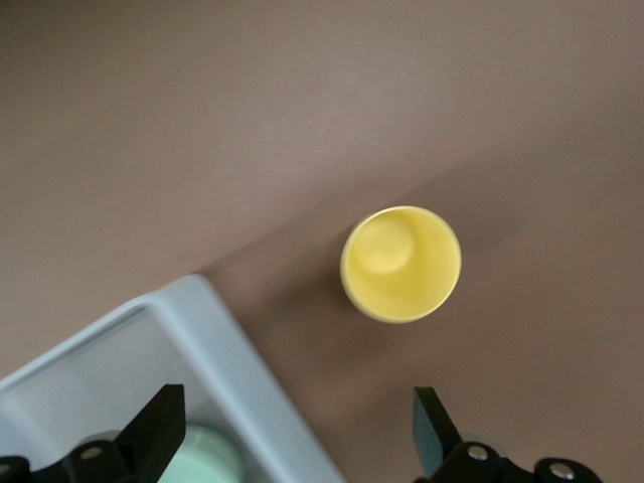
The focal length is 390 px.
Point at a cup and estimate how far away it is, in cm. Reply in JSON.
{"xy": [401, 264], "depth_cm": 33.7}
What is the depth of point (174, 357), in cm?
35.8
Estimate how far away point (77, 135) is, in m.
0.321
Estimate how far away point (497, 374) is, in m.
0.365
